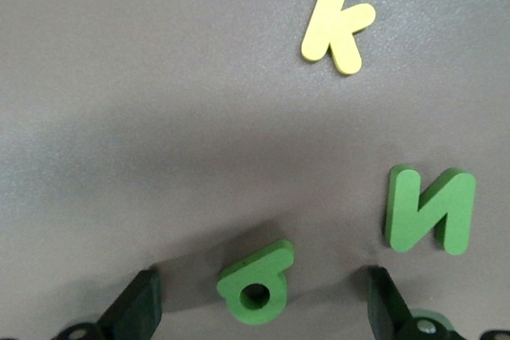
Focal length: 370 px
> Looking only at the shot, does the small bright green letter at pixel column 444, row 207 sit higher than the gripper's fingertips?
Yes
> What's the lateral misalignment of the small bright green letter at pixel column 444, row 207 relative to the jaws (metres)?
Right by 0.068 m
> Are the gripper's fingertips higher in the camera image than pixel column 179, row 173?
No
